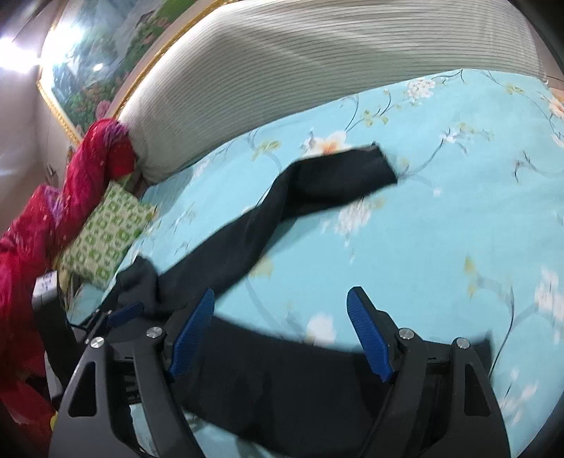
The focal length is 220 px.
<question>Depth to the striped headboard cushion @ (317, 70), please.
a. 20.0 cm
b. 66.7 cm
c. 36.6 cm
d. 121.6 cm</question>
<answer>c</answer>
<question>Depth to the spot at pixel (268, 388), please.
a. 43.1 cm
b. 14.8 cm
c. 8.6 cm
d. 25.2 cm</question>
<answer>b</answer>
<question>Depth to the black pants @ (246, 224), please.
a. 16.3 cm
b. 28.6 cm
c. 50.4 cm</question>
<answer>b</answer>
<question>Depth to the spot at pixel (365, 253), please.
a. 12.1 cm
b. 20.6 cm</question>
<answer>b</answer>
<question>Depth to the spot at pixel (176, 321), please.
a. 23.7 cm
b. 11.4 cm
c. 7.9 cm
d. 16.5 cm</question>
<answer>c</answer>
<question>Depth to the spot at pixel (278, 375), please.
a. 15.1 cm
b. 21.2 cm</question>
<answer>a</answer>
